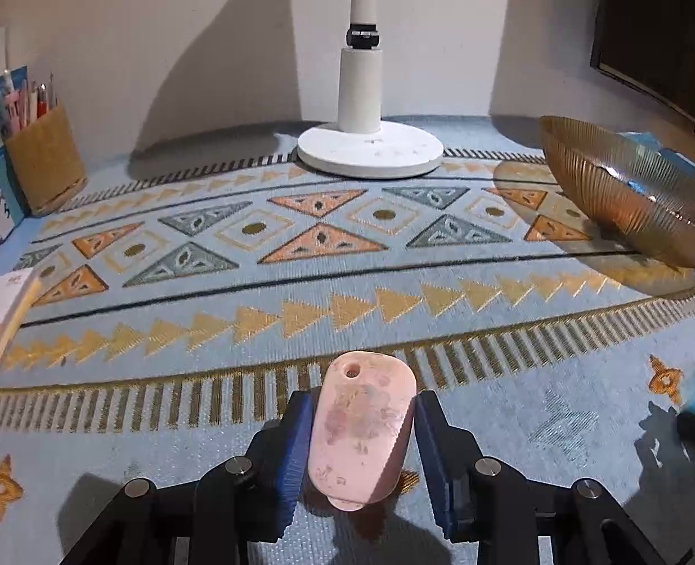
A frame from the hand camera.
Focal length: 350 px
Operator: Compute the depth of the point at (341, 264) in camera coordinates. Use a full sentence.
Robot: The point at (341, 264) appears at a camera distance of 21.9 centimetres.
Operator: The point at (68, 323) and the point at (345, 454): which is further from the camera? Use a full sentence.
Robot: Of the point at (68, 323) and the point at (345, 454), the more remote from the camera is the point at (68, 323).
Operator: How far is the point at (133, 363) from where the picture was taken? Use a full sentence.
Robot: From the look of it, the point at (133, 363) is 15.8 centimetres from the camera.
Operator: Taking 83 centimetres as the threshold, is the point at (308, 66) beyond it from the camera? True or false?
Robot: false
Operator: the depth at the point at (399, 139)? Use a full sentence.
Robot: From the viewpoint of this photo, the point at (399, 139) is 35.6 centimetres away.
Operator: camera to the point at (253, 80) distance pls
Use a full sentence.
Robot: The distance between the camera and the point at (253, 80) comes out to 37.5 centimetres.
